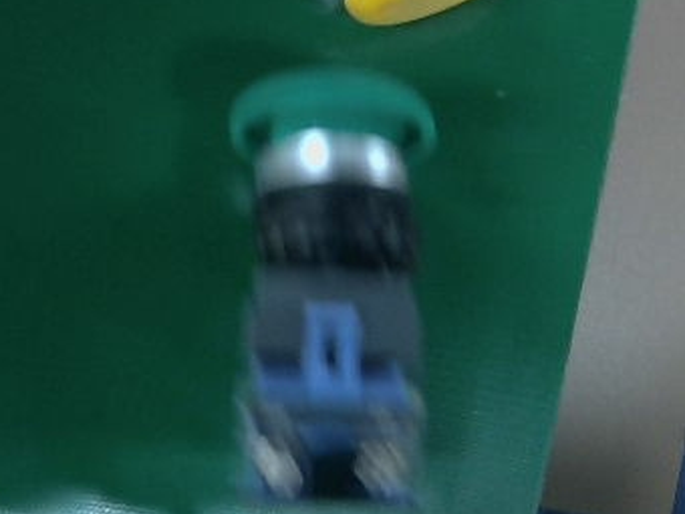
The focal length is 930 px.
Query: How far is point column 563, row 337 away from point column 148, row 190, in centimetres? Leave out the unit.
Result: 9.2
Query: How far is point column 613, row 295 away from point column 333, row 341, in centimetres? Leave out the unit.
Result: 13.9
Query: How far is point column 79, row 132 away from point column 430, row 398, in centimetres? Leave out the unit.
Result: 8.9
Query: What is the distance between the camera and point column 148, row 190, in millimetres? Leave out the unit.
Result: 184
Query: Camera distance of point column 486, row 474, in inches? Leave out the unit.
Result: 7.8
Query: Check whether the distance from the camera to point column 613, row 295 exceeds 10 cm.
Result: yes
